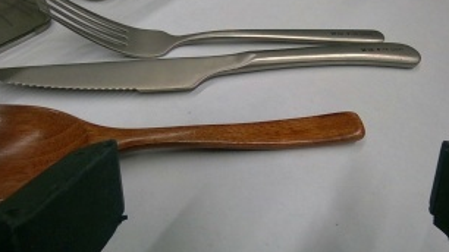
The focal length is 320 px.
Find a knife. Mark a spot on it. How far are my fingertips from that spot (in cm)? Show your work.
Where the fingertips would meet: at (277, 148), depth ≈ 11.2 cm
Knife: at (169, 75), depth ≈ 15.6 cm
Forward = object depth - fingertip depth = 15.6 - 11.2 = 4.4 cm
Right of the fingertips ≈ -4.9 cm
Down from the fingertips ≈ -3.3 cm
Total distance = √(forward² + right² + down²) = √(4.4² + (-4.9)² + (-3.3)²) = 7.4 cm
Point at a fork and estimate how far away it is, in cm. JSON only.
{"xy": [138, 43], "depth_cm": 17.0}
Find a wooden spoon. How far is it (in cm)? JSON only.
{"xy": [2, 141], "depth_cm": 11.2}
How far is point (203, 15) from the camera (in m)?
0.197
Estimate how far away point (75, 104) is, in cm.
14.2
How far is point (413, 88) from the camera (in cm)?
17.8
